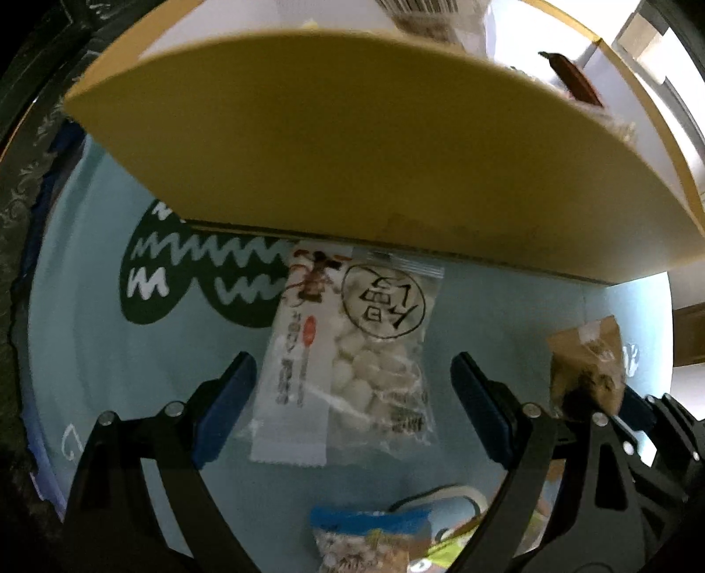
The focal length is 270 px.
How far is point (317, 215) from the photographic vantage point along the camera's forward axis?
0.378 ft

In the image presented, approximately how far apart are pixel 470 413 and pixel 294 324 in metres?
0.079

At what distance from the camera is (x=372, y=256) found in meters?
0.128

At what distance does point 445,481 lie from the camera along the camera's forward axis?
123mm

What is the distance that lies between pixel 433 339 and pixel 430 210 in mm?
77

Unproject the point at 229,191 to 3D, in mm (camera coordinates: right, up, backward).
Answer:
(-50, 37, -98)

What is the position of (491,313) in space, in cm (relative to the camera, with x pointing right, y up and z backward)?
(8.4, -1.9, -14.8)

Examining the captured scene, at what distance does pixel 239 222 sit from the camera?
132mm

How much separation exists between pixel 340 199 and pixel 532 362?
15.2cm

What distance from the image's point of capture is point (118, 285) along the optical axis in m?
0.141

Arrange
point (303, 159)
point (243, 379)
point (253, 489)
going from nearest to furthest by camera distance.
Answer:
point (303, 159) → point (243, 379) → point (253, 489)

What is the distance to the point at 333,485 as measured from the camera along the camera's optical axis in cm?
12.2

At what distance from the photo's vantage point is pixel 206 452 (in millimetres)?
61

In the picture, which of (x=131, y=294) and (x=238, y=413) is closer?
(x=238, y=413)

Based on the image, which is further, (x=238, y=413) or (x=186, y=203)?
(x=186, y=203)

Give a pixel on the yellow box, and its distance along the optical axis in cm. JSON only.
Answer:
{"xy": [353, 146], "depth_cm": 6.7}

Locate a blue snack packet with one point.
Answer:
[370, 542]

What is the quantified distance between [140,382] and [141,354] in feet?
0.062

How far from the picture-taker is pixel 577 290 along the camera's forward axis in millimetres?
154
